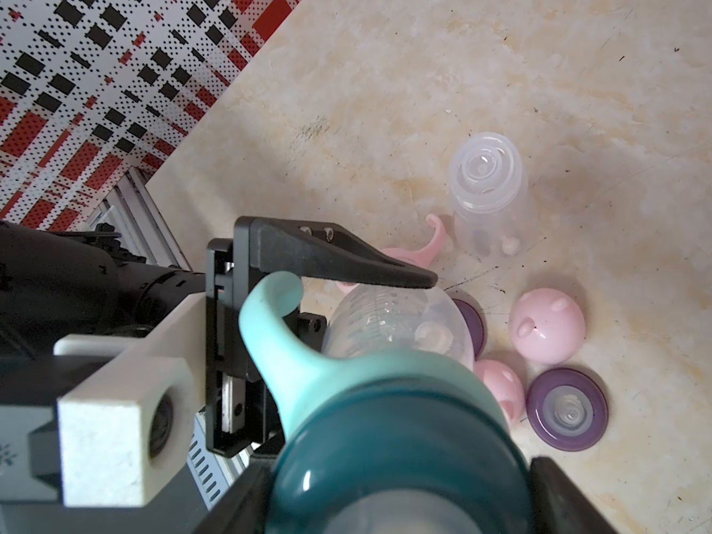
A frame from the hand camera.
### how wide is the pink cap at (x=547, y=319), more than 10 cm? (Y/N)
N

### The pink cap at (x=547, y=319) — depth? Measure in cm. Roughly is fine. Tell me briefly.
The distance from the camera to the pink cap at (x=547, y=319) is 31 cm.

